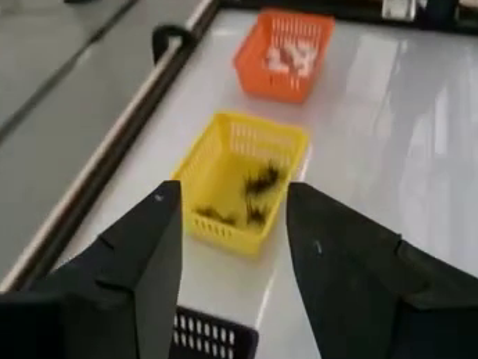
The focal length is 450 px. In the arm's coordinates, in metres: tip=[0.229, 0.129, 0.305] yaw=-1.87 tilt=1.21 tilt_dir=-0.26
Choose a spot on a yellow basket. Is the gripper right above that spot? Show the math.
Yellow basket: at (243, 182)
Spot straight below the gripper: below the picture
Error right in the picture ≈ 0.013 m
Error up in the picture ≈ 0.275 m
Picture right, in the arm's axes = (cos(yaw), sin(yaw)) = (cos(-1.87), sin(-1.87)) = (-0.295, -0.956)
Picture up, in the arm's axes = (-sin(yaw), cos(yaw)) = (0.956, -0.295)
Move = error right × picture right + error up × picture up = 0.013 × (-0.295, -0.956) + 0.275 × (0.956, -0.295) = (0.259, -0.094) m
New position = tip + move = (0.229, 0.129) + (0.259, -0.094) = (0.488, 0.035) m
Distance to move = √(0.259² + (-0.094)²) = 0.276 m
Lined up (within 0.02 m)? 0.276 ≥ 0.02, so no
